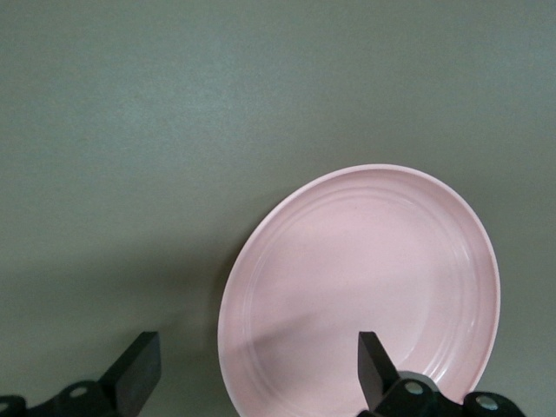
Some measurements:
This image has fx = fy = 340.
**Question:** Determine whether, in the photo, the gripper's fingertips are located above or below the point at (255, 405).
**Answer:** above

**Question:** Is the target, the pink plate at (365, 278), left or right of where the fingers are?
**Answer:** right

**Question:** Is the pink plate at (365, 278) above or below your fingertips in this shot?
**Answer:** above

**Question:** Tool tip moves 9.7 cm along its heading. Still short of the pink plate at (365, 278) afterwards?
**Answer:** no

